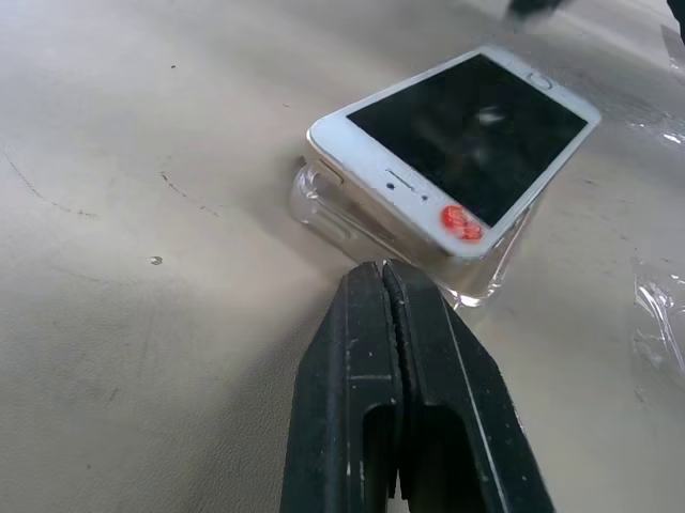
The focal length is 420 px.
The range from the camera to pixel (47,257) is 9.0 centimeters.
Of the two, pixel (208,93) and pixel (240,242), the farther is pixel (208,93).
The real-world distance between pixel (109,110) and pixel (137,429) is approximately 8.8 centimeters.
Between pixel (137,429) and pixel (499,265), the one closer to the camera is pixel (137,429).
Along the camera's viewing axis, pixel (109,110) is 11.7 centimeters out.
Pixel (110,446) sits 7.5 centimeters from the camera.
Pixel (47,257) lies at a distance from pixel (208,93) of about 6.9 centimeters.
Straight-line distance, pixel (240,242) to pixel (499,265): 7.1 centimeters.
